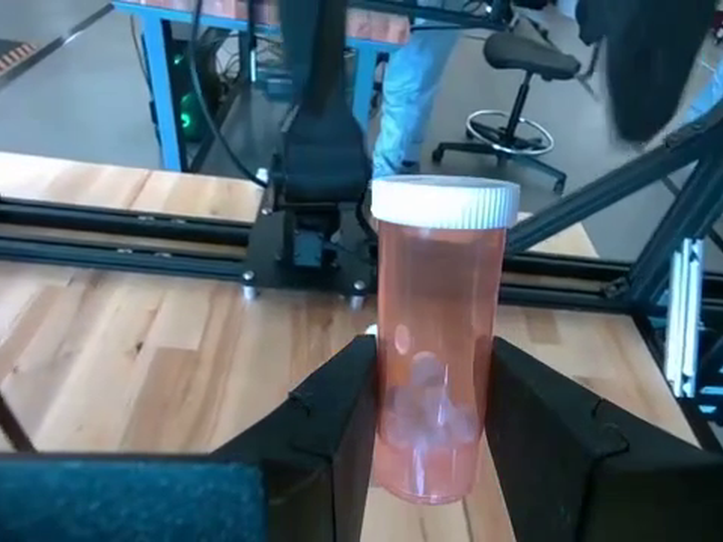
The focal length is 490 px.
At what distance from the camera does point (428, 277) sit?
87 mm

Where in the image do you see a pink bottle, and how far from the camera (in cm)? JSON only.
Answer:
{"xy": [431, 362], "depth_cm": 9.0}

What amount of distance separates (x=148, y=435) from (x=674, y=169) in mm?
478

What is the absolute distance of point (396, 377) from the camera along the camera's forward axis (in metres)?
0.09

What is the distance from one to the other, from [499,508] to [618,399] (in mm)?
171

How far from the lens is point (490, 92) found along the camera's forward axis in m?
2.97

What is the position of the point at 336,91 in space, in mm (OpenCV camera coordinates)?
(-20, -148, 403)

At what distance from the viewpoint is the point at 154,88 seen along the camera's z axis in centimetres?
143.5

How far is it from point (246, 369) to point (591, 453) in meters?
0.39

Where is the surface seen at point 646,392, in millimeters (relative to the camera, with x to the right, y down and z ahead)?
(274, 116, 448)

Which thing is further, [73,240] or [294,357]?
[73,240]

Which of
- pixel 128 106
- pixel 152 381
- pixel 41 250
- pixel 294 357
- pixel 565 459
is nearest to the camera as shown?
pixel 565 459

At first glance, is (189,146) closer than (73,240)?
No

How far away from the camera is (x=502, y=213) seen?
8.6 cm

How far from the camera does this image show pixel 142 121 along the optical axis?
94.95 inches

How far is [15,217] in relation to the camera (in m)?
0.52

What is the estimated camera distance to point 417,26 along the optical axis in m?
1.39
